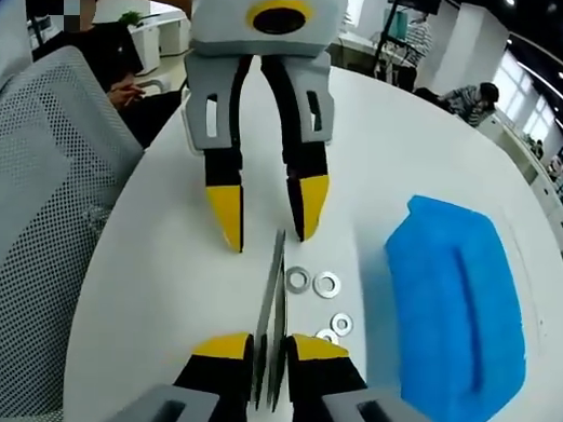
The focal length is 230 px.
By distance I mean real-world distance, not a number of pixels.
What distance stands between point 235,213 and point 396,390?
0.533 ft

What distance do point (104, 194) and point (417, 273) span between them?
0.921ft

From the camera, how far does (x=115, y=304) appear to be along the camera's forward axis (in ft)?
0.367

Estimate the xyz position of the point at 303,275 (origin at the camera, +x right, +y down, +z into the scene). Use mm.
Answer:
(15, 44, 150)

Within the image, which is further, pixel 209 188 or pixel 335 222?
pixel 335 222

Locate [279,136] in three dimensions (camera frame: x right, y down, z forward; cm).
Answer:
(-0.2, -8.5, 25.0)

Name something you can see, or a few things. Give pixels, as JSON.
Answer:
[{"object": "grey mesh chair", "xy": [24, 240]}]

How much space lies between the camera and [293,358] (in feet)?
0.258

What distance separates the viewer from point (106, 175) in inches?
7.11

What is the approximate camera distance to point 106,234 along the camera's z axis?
14.1cm

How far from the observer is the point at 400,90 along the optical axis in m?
0.555

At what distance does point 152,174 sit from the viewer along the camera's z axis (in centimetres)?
18.7

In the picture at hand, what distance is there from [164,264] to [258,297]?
6.8 centimetres

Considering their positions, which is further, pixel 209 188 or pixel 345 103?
pixel 345 103

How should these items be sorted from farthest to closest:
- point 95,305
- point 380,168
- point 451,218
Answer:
point 380,168 → point 451,218 → point 95,305

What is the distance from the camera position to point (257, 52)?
106 mm

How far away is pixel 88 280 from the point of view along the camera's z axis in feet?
0.381

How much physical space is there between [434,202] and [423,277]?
0.061 m
